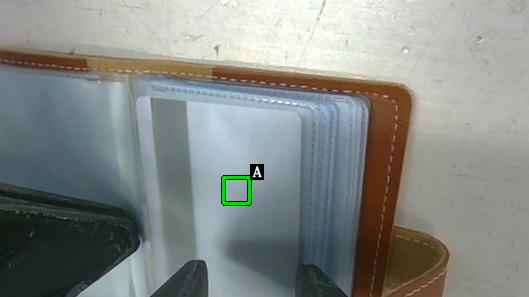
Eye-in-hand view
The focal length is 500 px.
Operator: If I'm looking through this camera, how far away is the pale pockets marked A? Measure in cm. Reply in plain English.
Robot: The distance between the lens and the pale pockets marked A is 15.0 centimeters.
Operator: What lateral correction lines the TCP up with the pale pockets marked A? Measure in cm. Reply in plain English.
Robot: The arm's lateral step to align the jaws with the pale pockets marked A is 0.4 centimeters left.
